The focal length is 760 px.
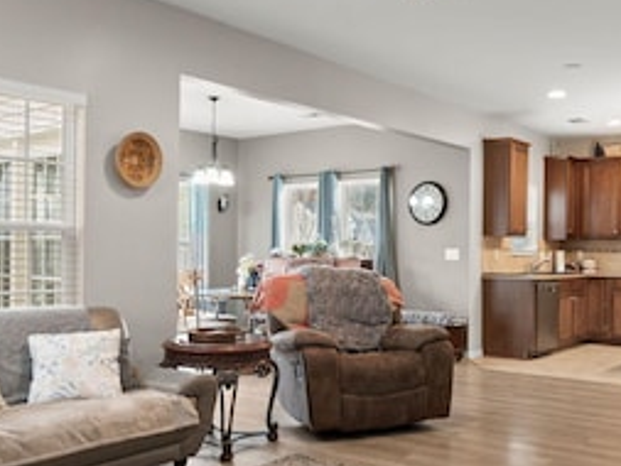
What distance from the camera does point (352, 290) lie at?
5.32 meters

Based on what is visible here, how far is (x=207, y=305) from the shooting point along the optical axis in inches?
382

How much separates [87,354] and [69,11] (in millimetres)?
2008

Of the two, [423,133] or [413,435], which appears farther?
[423,133]

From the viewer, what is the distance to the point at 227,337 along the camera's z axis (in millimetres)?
4524

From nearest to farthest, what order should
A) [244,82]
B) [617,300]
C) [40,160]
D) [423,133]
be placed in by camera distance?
[40,160] → [244,82] → [423,133] → [617,300]

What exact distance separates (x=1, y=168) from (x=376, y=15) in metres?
2.61

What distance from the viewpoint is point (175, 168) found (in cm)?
503

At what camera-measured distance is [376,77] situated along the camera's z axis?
692 centimetres

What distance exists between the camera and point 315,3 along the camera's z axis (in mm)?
4960

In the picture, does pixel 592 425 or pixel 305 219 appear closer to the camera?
pixel 592 425

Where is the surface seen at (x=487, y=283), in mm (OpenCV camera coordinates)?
(2037, 583, 8615)

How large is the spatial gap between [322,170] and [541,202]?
2.86 m

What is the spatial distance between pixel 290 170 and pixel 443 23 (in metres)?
5.11

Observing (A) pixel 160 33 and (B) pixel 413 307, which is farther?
(B) pixel 413 307

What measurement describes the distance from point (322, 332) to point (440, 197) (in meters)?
4.22

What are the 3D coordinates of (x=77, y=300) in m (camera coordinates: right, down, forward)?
(-1.36, 0.40, 4.49)

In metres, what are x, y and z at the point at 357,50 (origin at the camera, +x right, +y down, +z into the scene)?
(0.38, -1.45, 6.06)

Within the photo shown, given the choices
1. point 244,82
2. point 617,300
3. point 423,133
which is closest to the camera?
point 244,82

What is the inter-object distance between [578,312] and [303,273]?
17.6 feet

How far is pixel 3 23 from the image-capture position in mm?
4161

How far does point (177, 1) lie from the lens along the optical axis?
4.94 meters

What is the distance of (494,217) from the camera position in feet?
28.3
